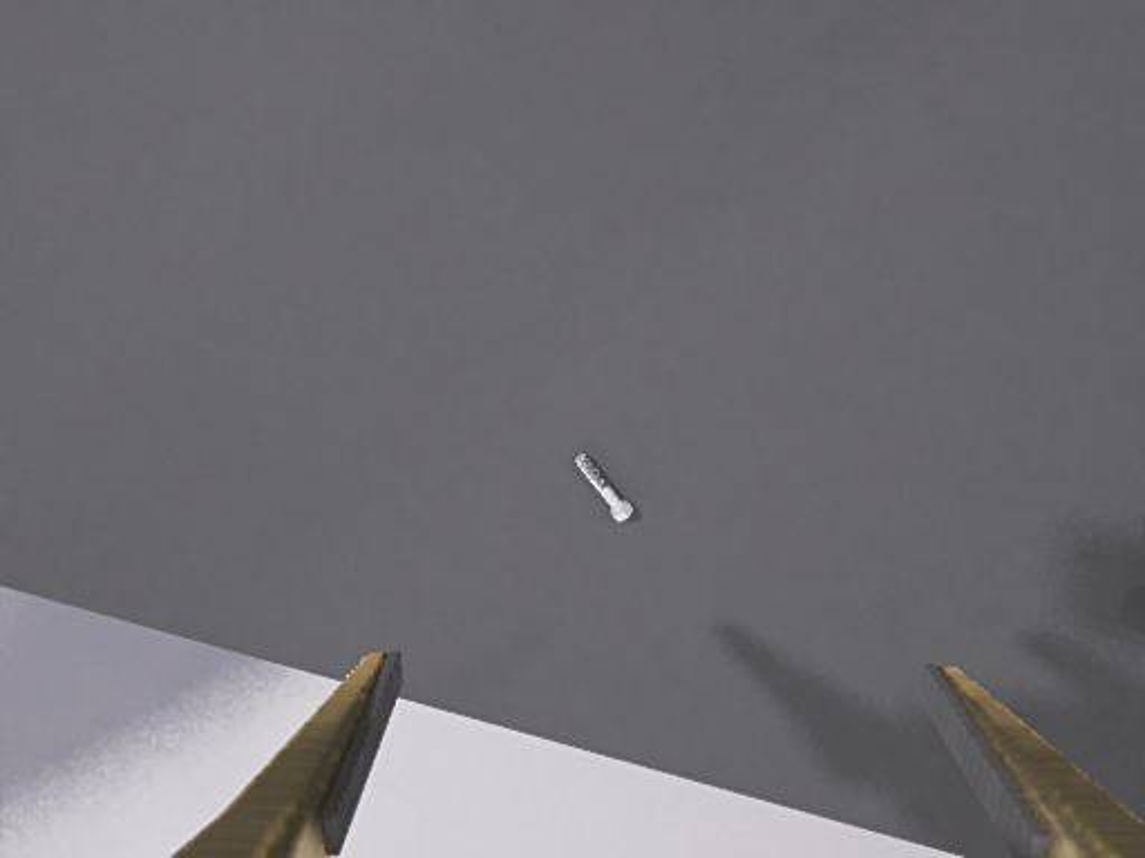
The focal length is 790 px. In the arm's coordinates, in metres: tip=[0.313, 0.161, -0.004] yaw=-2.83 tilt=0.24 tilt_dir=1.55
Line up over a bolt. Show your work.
Bolt: pixel (604, 488)
Spot straight below the gripper: (665, 397)
Offset right in the image ≈ -0.013 m
Offset up in the image ≈ -0.024 m
Image right, in the arm's axes = (cos(yaw), sin(yaw)) = (cos(-2.83), sin(-2.83)) = (-0.952, -0.307)
Image up, in the arm's axes = (-sin(yaw), cos(yaw)) = (0.307, -0.952)
Move = offset right * image right + offset up * image up = -0.013 * (-0.952, -0.307) + (-0.024) * (0.307, -0.952) = (0.005, 0.027) m
Goal = tip + move = (0.313, 0.161) + (0.005, 0.027) = (0.318, 0.188) m
Distance to move = sqrt(0.005^2 + 0.027^2) = 0.027 m
Lined up before the move (within 0.02 m)? 0.027 >= 0.02, so no
